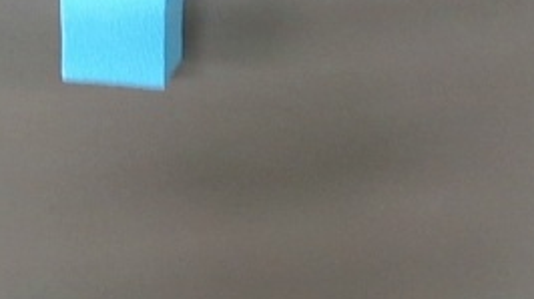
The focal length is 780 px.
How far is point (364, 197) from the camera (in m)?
0.524
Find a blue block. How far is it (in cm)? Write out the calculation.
Pixel: (121, 7)
Edge pixels: (61, 22), (182, 26)
Apparent span = √((182 − 61)² + (26 − 22)²) = 121 px
Real span ≈ 6.8 cm
Depth = focal length × real span ÷ apparent span = 780 × 6.8 ÷ 121 = 43.8 cm
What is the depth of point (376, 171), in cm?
51.7
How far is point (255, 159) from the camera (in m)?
0.516
